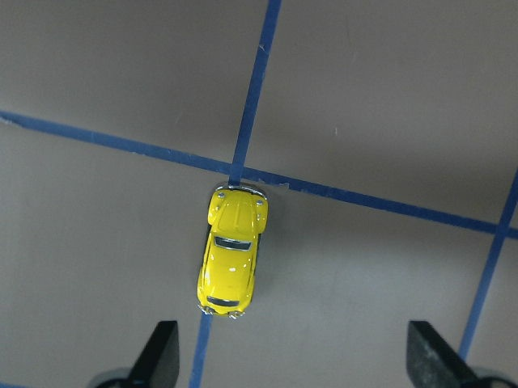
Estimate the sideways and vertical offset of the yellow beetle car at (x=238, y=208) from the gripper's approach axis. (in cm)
3.0 to the left; 3.5 up

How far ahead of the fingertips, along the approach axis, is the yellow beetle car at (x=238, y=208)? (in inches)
4.8

